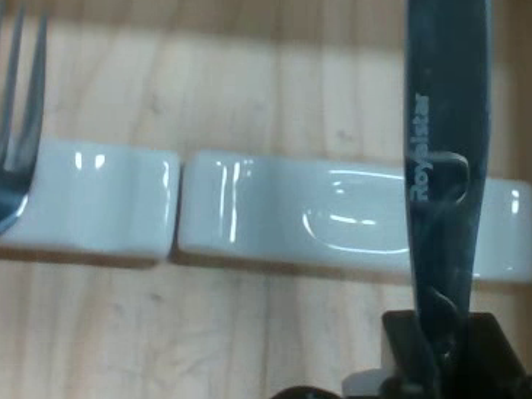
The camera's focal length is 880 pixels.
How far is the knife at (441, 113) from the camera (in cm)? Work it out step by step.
Physical span ≈ 1.6 cm
Edges: (406, 113), (489, 115)
Span in pixels = √((489 − 406)² + (115 − 113)²) = 83 px
Depth = focal length × physical span ÷ span in pixels = 880 × 1.6 ÷ 83 = 17.0 cm
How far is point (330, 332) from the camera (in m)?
0.279
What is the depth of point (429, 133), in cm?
17.0
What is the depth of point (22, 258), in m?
0.268
